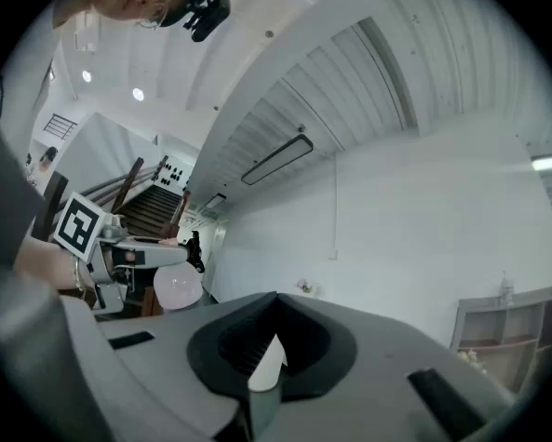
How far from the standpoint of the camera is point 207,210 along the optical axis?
15.183ft

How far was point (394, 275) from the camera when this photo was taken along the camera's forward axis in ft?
2.590

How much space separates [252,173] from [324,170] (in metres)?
0.947

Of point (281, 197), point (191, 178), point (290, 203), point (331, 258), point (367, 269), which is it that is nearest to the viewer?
point (367, 269)

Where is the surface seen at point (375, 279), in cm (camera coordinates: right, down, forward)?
(75.2, 44.3, 88.2)

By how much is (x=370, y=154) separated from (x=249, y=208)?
2.406 m

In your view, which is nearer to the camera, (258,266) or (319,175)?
(319,175)

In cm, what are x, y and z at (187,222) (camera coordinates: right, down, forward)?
(-397.4, 8.1, 568.7)

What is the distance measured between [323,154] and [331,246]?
1.165 metres

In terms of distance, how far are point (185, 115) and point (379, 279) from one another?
17.147ft

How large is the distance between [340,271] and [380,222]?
0.534 m

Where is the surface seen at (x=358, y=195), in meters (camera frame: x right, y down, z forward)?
(0.806, -0.245, 1.238)

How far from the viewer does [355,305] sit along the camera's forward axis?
2.992 feet

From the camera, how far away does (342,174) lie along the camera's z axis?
1.477 metres

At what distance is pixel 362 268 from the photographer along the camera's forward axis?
3.249ft

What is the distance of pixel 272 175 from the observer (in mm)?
2366

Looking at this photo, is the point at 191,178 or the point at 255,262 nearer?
the point at 255,262

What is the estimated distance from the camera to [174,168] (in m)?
5.414

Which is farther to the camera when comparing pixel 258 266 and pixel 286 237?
pixel 258 266

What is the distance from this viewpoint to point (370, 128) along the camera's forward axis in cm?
116.6

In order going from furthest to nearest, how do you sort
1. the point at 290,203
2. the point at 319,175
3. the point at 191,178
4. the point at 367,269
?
the point at 191,178
the point at 290,203
the point at 319,175
the point at 367,269

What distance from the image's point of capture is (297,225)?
1744mm

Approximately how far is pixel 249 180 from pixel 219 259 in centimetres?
237.9
